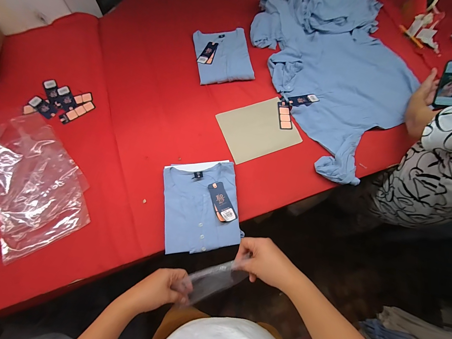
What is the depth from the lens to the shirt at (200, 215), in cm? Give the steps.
Opposite edges: (205, 162), (204, 251)
Physical span across the view: about 26.2 cm
Span in the image = sqrt((205 - 204)^2 + (251 - 162)^2) = 89 px
Focal length: about 200 px
Distance = focal length * physical span / span in the image = 200 * 26.2 / 89 = 58.9 cm
